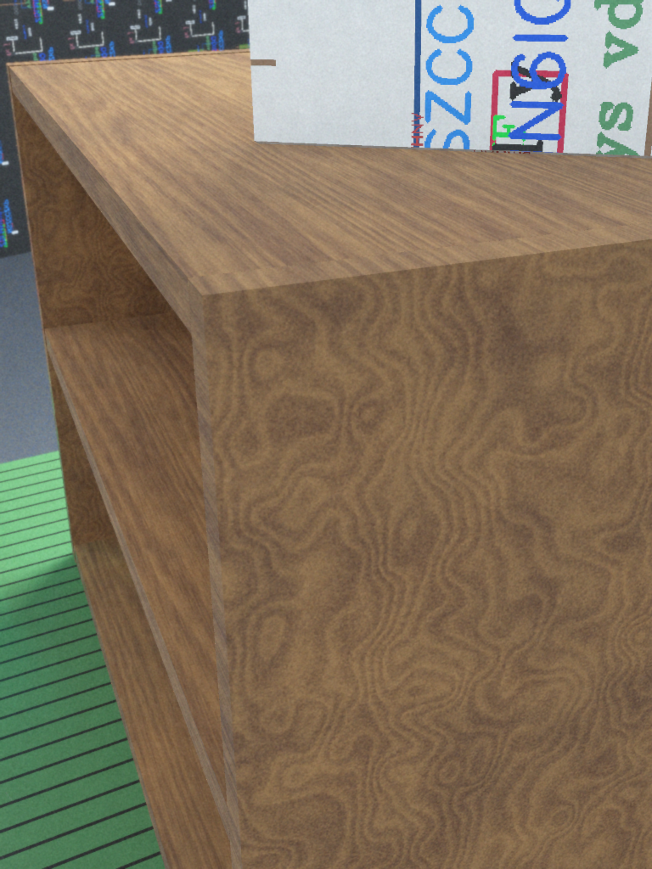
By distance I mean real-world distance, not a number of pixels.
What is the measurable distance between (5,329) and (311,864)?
126.40 inches

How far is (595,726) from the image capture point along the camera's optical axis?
0.284 metres

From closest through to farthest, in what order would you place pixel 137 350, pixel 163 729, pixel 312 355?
pixel 312 355 → pixel 163 729 → pixel 137 350

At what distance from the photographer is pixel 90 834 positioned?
460mm

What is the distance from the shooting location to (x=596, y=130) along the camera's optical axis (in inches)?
12.12

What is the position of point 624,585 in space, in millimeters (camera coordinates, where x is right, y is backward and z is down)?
(72, -267, 36)

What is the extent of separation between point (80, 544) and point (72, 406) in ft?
0.548

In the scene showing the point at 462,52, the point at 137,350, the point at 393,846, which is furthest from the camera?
the point at 137,350

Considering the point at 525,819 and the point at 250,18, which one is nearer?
the point at 525,819

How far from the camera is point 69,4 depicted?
3.895 metres

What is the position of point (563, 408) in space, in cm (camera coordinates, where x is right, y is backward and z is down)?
(5.1, -24.0, -0.6)

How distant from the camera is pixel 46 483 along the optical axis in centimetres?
74.9

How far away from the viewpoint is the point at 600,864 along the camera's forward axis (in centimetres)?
30.6

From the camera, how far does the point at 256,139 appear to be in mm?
338

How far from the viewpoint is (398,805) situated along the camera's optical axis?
271 millimetres

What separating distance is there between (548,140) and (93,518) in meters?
0.411

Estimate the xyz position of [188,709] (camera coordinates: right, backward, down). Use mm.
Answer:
(-38, -309, 76)

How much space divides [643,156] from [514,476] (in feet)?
0.385

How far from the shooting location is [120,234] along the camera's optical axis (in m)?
0.287

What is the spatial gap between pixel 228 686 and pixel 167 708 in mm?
288

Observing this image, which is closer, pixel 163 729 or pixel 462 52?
pixel 462 52

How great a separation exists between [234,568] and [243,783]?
0.057 metres

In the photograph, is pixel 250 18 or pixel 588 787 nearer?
pixel 588 787
